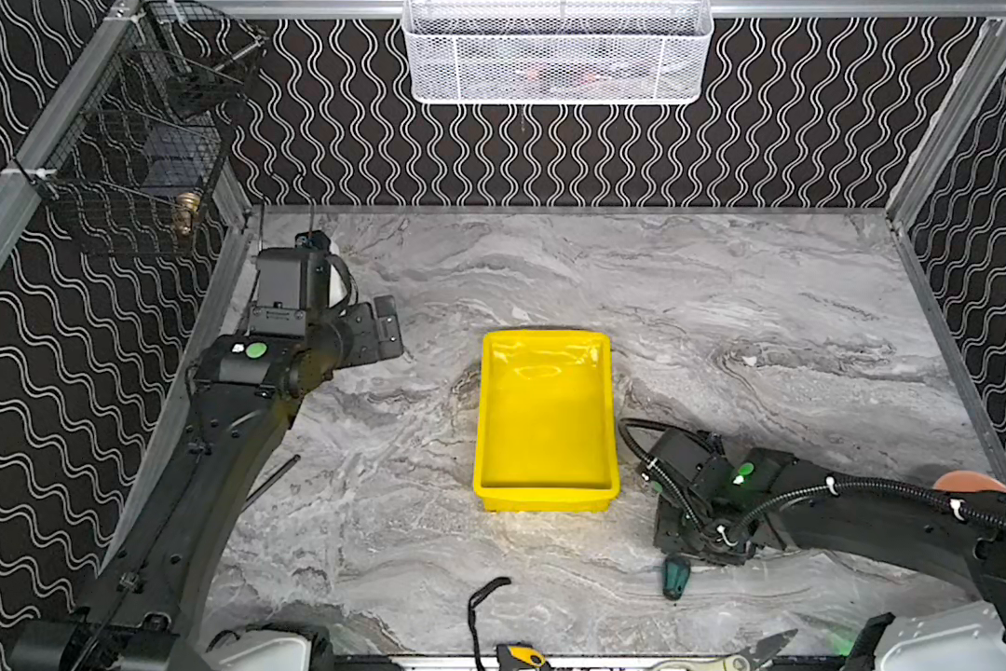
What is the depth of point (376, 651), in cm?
79.8
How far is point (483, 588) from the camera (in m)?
0.83
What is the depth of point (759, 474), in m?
0.64
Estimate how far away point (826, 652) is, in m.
0.80
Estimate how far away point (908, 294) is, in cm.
112.1
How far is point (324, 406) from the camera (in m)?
0.99
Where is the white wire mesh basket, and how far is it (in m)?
(587, 38), 0.612 m
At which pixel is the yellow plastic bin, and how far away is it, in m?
(547, 431), 0.971 m
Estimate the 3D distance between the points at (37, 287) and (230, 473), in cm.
45.8
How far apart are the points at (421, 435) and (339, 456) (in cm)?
11.2
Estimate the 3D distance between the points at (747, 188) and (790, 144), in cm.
11.4
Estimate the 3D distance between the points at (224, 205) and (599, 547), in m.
0.86
